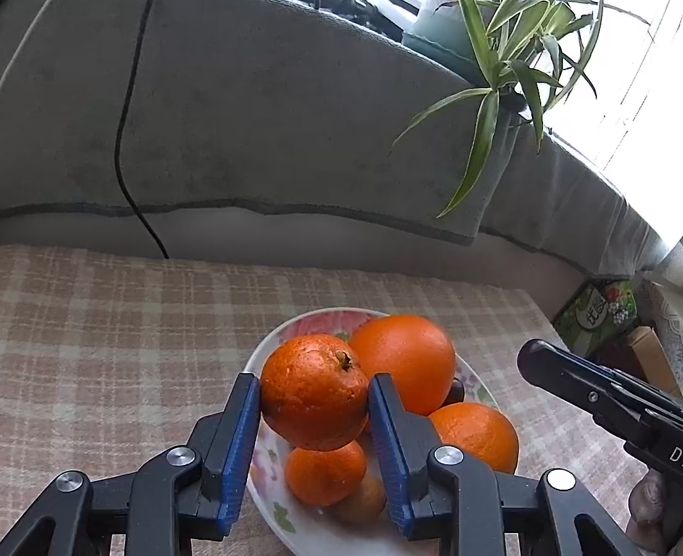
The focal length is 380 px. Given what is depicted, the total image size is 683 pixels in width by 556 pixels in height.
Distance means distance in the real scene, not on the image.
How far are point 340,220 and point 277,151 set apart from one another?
9.2cm

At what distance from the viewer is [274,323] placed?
260 millimetres

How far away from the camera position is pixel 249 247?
321 mm

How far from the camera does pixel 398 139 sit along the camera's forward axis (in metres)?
0.301

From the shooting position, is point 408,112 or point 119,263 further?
point 408,112

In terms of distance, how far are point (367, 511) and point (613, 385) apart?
0.131 meters

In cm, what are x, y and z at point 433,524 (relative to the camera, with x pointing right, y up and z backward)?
(2.0, -5.0, -6.5)

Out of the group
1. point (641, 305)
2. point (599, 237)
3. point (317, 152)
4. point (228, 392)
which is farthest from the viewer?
point (641, 305)

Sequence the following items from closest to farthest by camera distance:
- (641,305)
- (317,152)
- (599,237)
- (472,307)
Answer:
(317,152)
(472,307)
(599,237)
(641,305)

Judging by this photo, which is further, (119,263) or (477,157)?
(119,263)

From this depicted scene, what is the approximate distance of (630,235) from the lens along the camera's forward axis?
62.9 centimetres

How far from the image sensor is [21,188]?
201 millimetres

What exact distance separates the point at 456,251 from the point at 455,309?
0.085m

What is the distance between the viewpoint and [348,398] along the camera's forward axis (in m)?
0.111

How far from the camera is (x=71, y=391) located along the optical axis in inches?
6.19

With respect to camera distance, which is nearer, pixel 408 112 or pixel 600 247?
pixel 408 112

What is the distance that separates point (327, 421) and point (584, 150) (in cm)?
210.0

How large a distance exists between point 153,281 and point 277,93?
15.7 centimetres

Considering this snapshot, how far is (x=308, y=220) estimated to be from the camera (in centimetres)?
33.2

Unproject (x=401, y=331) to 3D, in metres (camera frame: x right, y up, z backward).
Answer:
(0.032, -0.029, -0.202)

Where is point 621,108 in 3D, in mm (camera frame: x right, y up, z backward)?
(1479, 885, -1450)

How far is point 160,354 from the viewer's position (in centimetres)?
20.2

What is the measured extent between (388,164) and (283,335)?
18.2 cm
